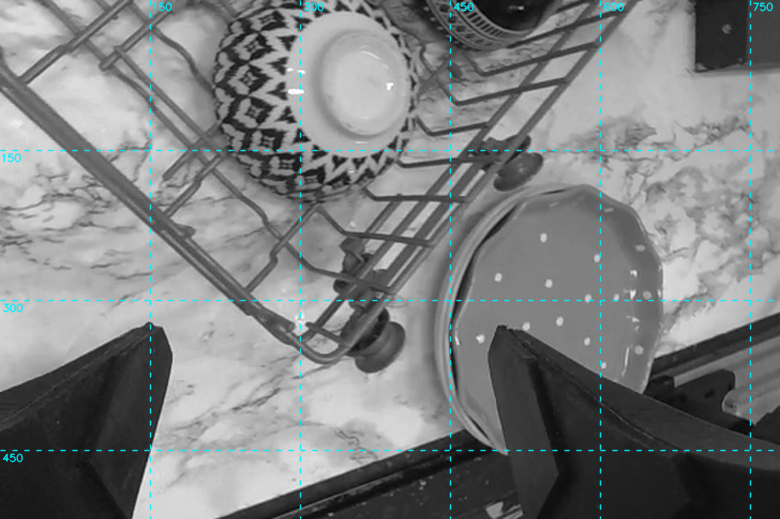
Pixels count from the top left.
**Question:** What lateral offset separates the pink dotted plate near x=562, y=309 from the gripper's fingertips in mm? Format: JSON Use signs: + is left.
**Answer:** {"left_mm": -158}

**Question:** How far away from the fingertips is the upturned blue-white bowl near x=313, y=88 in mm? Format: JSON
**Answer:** {"result_mm": 156}

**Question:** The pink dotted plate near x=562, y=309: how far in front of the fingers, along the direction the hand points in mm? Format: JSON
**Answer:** {"result_mm": 164}

